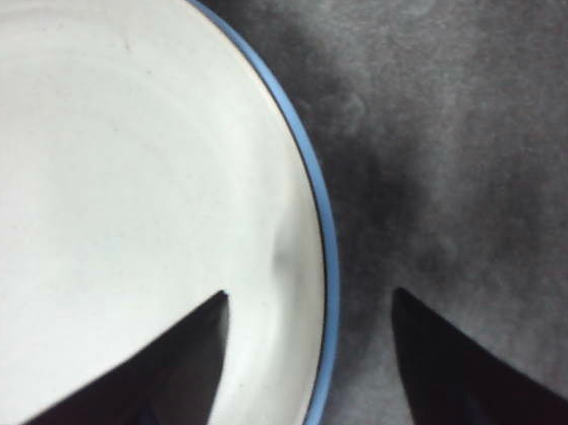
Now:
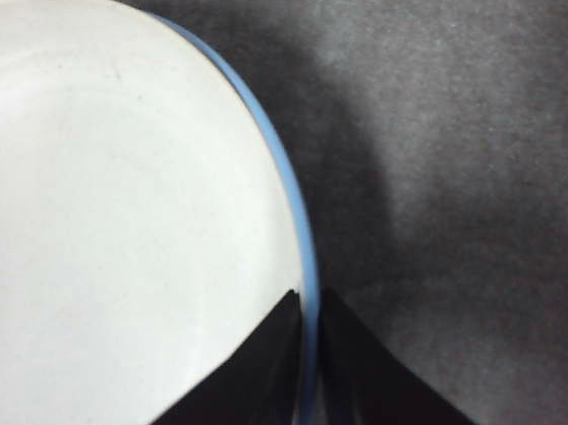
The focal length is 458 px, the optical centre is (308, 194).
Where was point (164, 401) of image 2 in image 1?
out of view
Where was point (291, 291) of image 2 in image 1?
on the gripper
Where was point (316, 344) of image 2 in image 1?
on the gripper
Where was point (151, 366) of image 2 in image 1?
out of view
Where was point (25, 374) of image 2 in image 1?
out of view
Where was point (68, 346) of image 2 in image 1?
out of view
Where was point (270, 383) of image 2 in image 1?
on the gripper
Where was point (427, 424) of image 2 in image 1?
on the gripper
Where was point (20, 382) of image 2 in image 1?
out of view
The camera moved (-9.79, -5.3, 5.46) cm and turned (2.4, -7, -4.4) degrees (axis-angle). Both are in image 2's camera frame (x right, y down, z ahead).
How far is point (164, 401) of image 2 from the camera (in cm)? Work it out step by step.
Same point in image 1: out of view, so can't triangulate
Depth by eye ≈ 14.7 cm
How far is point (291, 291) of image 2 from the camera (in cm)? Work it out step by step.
Same point in image 1: it moves with the camera, so can't triangulate
Depth by eye ≈ 12.1 cm
